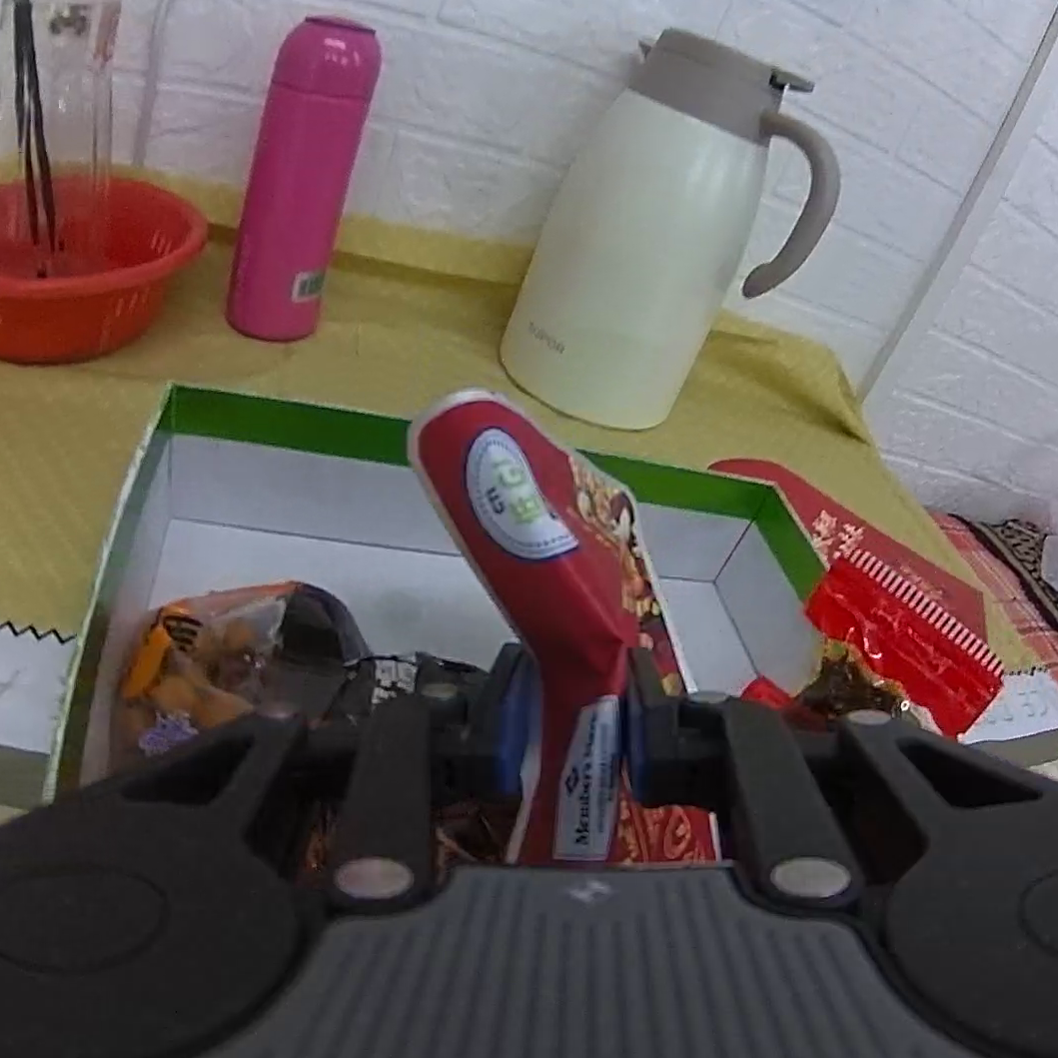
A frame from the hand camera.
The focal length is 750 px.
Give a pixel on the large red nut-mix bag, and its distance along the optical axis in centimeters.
542,556, 10.8 cm

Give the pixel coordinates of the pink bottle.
303,177

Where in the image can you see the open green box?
323,562

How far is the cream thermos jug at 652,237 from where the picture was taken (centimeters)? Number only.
43.3

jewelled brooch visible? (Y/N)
N

